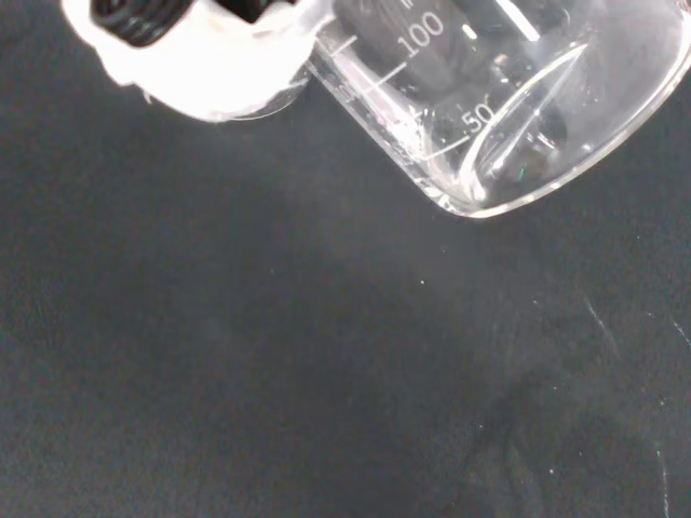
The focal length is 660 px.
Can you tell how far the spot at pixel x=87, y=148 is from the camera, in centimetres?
about 24.3 centimetres
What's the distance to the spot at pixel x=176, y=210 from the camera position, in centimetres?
about 24.1 centimetres
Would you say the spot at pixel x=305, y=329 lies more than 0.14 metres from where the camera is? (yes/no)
yes
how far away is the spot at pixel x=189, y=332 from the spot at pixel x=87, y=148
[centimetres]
about 7.8 centimetres
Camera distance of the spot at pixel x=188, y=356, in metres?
about 0.227 metres
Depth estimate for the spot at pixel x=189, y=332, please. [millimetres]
about 229 millimetres
